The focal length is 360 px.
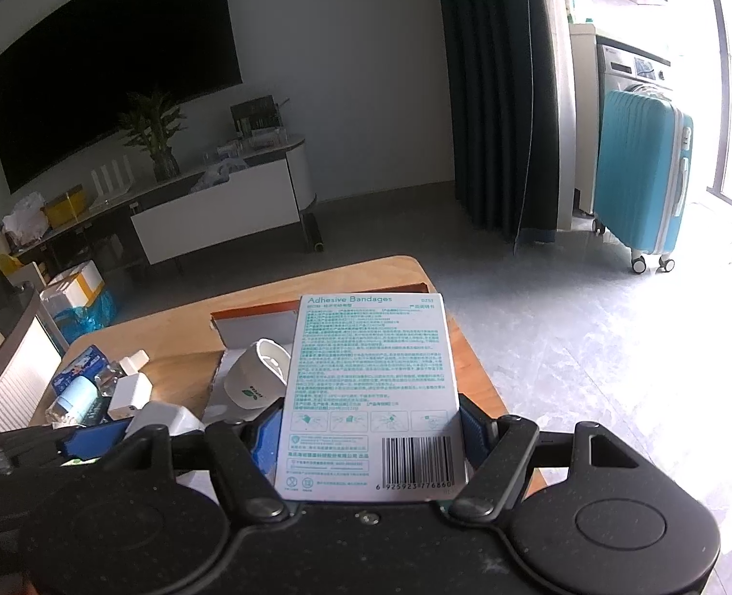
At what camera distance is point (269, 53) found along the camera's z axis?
1177 millimetres

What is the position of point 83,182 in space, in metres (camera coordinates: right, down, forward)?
(-1.310, -0.557, 1.228)

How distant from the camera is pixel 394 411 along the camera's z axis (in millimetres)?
115

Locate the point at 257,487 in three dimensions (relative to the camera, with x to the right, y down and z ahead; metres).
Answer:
(-0.021, 0.036, 0.060)

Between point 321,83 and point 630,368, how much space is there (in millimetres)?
1462

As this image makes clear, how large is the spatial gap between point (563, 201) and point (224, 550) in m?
1.374

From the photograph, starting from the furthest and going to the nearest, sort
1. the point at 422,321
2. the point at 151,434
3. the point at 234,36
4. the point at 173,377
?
1. the point at 234,36
2. the point at 173,377
3. the point at 422,321
4. the point at 151,434

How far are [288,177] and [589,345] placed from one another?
0.999m

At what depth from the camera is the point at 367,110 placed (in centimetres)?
138.7

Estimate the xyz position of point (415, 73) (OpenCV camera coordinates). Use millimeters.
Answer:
(204, -951, 1304)

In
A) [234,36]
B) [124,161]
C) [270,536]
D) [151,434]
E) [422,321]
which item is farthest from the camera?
[124,161]

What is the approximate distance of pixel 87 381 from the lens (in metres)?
0.302

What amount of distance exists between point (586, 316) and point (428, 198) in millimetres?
955

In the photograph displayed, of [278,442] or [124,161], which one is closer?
[278,442]

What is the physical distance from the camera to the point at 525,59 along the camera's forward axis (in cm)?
81.4

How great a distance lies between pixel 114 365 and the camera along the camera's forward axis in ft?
1.099

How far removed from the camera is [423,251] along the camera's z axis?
1.253m

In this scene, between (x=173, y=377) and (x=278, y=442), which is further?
(x=173, y=377)

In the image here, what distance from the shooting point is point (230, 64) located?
1144mm

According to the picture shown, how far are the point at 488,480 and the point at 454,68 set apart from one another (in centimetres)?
151.7

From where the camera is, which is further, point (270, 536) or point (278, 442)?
point (278, 442)

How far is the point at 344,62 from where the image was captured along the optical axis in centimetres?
125.2

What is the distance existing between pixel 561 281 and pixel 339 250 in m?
0.785
